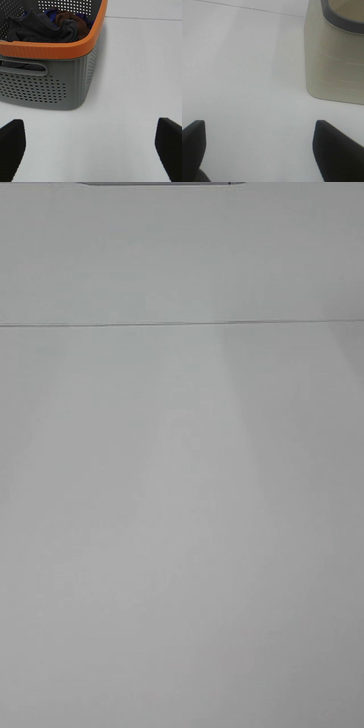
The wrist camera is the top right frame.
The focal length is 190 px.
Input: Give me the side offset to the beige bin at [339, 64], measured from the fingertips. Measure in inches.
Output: I'd say 6.0 inches to the right.
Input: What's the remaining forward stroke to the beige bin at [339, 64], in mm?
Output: Still 237 millimetres.
